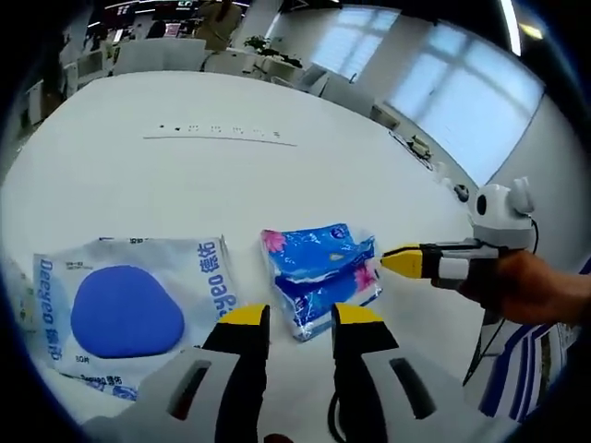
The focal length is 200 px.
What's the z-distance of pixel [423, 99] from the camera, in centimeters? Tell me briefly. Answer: From the viewpoint of this photo, pixel [423, 99] is 171 cm away.
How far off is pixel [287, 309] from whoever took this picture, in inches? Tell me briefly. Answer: Pixel [287, 309] lies at roughly 6 in from the camera.
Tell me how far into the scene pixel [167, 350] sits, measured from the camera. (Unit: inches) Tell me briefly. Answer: Pixel [167, 350] lies at roughly 4 in from the camera.
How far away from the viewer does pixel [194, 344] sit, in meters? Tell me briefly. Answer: From the lens, pixel [194, 344] is about 0.10 m away.
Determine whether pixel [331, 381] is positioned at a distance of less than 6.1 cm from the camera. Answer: Nope.
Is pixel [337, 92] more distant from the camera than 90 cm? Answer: Yep.
